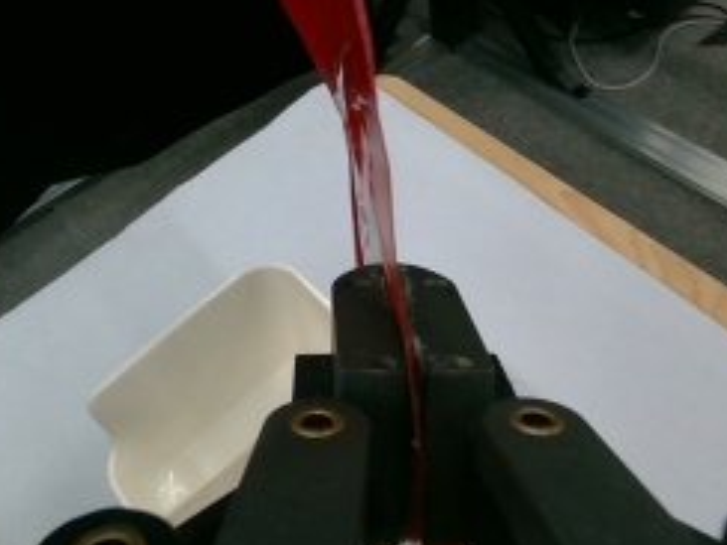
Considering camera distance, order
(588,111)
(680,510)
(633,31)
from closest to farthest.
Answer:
1. (680,510)
2. (588,111)
3. (633,31)

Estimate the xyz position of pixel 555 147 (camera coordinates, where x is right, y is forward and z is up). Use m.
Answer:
(0.394, 1.350, 0.256)

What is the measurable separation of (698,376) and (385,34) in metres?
1.210

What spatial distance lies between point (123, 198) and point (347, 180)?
1108 mm

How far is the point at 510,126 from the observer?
140.5cm

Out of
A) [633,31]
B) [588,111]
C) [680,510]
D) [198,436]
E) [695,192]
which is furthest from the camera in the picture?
[633,31]

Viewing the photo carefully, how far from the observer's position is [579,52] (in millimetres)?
1493

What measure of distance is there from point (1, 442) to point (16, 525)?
60 millimetres

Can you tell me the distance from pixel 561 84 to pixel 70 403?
1.263 metres

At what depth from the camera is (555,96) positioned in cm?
139.8

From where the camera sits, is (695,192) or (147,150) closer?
(695,192)

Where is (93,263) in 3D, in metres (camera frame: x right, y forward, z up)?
(-0.203, 0.484, 0.007)

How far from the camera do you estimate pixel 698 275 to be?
415 mm

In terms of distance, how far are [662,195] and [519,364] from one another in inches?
39.16

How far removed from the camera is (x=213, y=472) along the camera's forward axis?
0.366 meters

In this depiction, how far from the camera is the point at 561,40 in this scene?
1.508 metres

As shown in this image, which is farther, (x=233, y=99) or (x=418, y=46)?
(x=418, y=46)

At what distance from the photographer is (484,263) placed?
1.400ft

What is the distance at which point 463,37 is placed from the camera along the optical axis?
1533 millimetres

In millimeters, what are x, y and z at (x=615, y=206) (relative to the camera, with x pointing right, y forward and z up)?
(477, 1243, 123)

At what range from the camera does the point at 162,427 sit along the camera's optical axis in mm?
351

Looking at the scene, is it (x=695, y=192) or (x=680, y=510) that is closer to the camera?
(x=680, y=510)

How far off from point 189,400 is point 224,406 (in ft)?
0.084
